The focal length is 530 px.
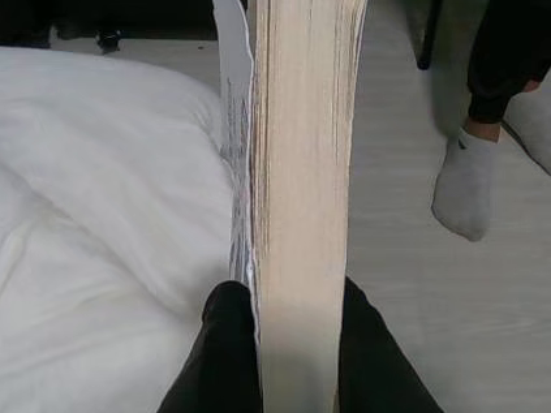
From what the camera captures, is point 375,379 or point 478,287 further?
point 478,287

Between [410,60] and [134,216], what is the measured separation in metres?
0.920

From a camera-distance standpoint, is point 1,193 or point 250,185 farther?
point 1,193

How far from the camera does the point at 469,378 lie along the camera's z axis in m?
0.802

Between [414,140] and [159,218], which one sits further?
[414,140]

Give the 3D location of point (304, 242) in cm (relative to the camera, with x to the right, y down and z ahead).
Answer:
(0.4, 0.6, 8.4)

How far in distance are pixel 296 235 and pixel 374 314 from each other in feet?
0.058

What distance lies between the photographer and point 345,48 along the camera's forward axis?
0.311 ft

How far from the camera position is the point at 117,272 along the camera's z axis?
28.1 cm

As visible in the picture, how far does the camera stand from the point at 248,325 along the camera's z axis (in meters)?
0.081

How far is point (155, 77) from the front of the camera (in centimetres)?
45.2

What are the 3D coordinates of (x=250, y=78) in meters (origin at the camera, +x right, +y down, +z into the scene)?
(-0.004, -0.022, 0.092)

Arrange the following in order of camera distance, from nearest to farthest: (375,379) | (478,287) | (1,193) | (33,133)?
(375,379) < (1,193) < (33,133) < (478,287)

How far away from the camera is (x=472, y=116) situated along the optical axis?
927mm

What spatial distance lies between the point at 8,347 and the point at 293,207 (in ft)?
0.719

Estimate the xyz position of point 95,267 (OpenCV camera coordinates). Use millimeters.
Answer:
(-98, 33, 282)

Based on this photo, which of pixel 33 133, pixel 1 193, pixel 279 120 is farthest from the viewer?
pixel 33 133

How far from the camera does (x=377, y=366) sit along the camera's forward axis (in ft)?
0.232

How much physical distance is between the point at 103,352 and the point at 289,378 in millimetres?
199

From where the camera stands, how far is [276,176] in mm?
88

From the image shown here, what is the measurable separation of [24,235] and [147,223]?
0.077 metres

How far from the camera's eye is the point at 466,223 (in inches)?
35.91

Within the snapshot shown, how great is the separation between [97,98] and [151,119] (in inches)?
1.91
